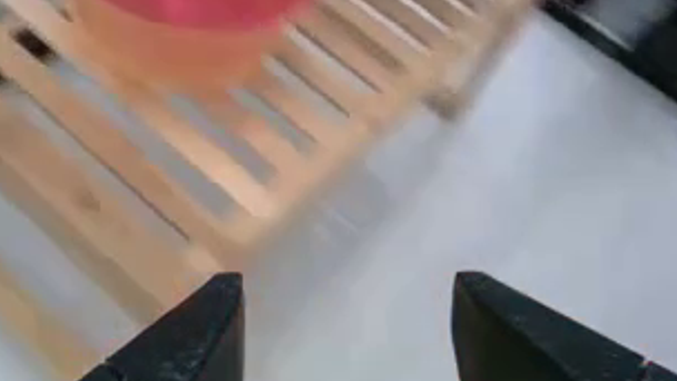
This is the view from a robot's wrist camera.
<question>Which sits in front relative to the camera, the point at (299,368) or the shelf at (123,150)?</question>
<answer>the shelf at (123,150)</answer>
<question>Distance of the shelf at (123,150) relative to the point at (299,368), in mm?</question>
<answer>223 millimetres</answer>
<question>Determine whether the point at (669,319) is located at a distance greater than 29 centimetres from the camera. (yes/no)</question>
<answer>yes</answer>
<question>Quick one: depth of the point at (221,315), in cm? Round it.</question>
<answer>9 centimetres</answer>
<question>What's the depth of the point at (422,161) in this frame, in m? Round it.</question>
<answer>0.61 metres</answer>
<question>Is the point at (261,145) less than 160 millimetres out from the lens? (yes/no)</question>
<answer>no</answer>
